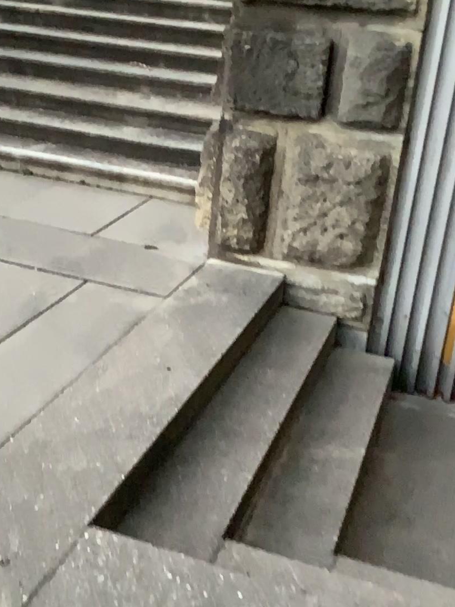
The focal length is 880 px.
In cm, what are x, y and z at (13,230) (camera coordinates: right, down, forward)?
(-111, -38, 453)

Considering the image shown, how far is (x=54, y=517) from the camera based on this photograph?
2.36m

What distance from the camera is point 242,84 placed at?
13.3ft

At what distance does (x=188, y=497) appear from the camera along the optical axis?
276cm

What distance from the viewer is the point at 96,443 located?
274 centimetres

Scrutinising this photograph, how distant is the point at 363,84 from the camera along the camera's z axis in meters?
3.91

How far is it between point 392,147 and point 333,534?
5.92 ft

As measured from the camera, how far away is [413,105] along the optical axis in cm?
397

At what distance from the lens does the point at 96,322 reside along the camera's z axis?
361cm

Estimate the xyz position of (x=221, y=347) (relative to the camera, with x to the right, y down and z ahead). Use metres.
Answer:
(-0.03, 0.17, 3.53)

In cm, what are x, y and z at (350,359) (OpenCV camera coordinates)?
(58, 26, 422)

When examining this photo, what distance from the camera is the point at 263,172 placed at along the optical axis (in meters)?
4.16

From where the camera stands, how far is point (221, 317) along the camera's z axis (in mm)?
3772
